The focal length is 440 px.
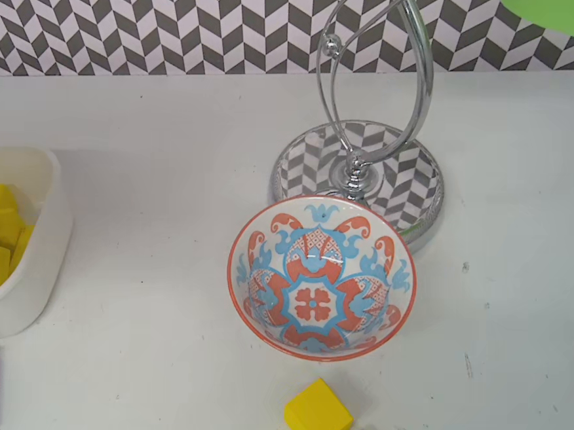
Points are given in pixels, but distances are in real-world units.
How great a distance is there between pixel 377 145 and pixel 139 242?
8.87 inches

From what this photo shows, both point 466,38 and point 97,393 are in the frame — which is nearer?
point 97,393

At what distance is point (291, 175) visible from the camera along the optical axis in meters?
0.408

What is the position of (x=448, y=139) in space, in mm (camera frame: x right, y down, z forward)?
(145, -65, 479)

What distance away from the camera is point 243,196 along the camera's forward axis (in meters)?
0.421

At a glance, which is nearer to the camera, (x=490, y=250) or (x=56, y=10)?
(x=490, y=250)

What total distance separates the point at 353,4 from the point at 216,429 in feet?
1.325

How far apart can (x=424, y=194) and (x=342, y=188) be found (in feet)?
0.225

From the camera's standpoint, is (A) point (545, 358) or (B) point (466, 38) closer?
(A) point (545, 358)

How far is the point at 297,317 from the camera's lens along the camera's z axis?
34.0 centimetres

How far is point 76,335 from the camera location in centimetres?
31.7

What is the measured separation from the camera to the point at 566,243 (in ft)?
1.360

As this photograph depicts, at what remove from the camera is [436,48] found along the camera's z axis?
1.721 feet

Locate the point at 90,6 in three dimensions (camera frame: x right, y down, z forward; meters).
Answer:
(-0.223, -0.223, 0.478)

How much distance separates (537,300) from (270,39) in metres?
0.342

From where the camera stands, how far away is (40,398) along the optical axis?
0.285 metres

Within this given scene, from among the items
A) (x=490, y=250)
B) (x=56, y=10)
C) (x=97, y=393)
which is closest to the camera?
(x=97, y=393)

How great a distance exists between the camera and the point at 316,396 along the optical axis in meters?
0.287

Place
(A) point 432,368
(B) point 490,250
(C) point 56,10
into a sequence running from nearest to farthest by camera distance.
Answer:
(A) point 432,368
(B) point 490,250
(C) point 56,10

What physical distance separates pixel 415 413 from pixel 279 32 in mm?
376

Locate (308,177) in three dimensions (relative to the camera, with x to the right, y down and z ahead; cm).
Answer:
(1.5, -3.0, 40.5)

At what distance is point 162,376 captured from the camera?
307 mm

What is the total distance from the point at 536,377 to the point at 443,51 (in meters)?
0.320
